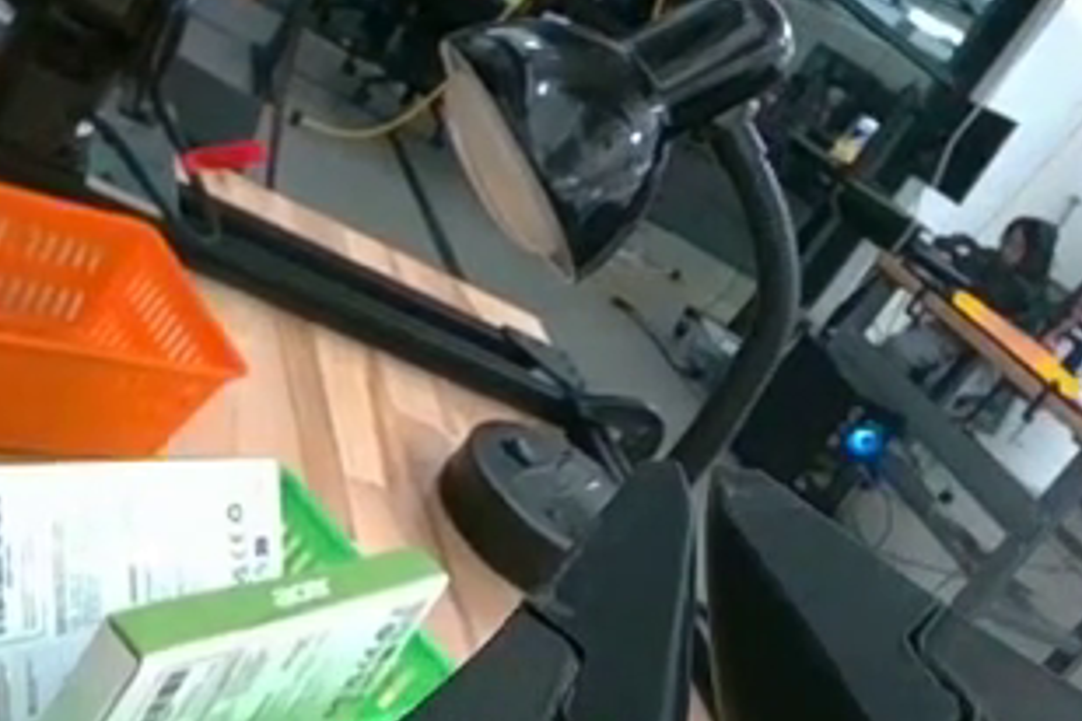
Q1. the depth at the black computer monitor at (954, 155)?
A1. 4013 mm

